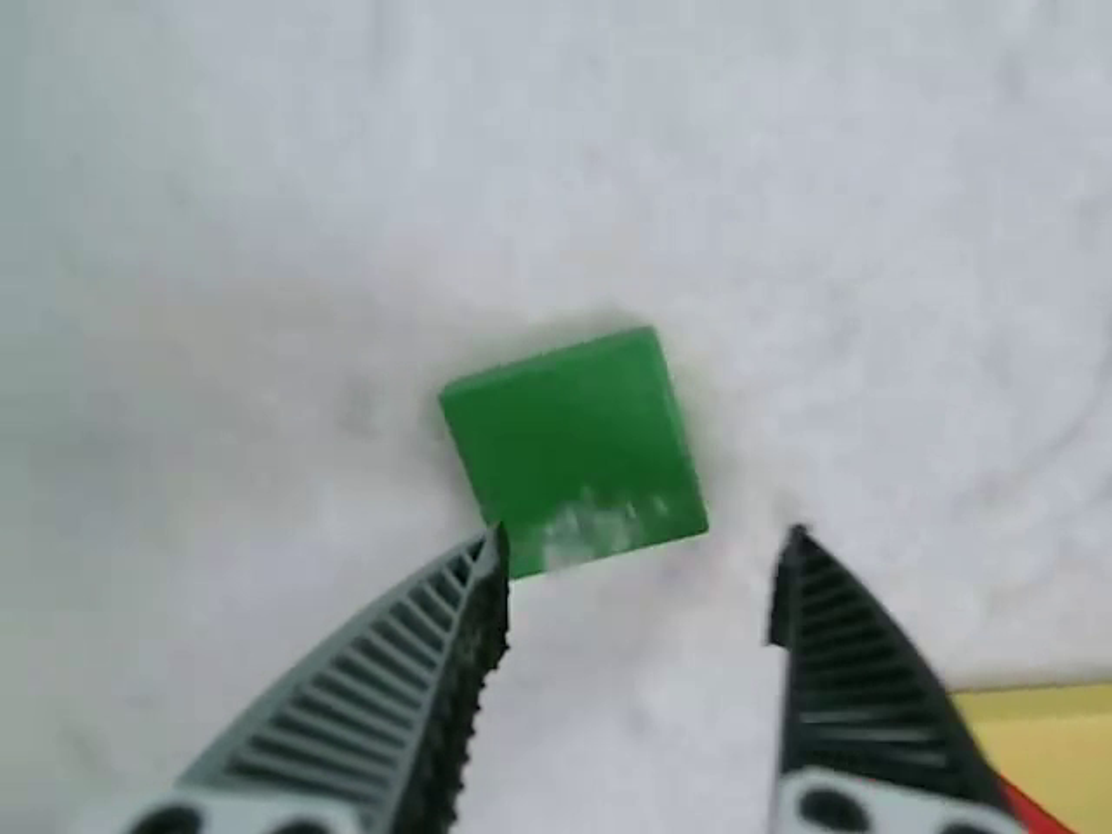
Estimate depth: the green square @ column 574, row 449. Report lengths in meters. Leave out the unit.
0.128
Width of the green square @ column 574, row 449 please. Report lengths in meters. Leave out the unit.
0.036
